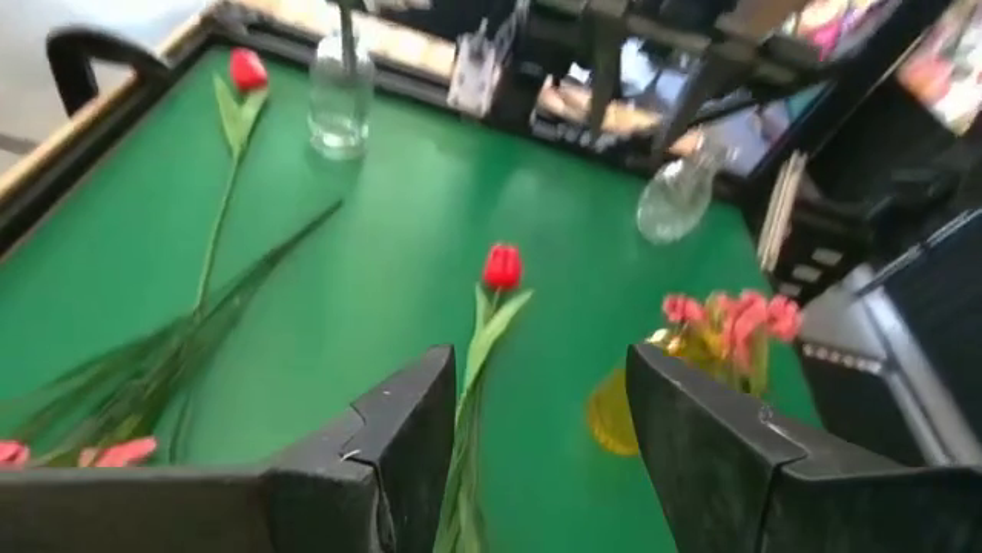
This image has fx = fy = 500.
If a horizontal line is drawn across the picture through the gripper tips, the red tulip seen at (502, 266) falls above it.
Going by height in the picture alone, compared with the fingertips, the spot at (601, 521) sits lower.
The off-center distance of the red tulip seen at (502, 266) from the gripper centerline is 0.6 centimetres to the left.
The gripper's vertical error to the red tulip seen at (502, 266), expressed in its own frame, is 8.9 centimetres down.
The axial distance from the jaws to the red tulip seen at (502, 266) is 34.2 centimetres.
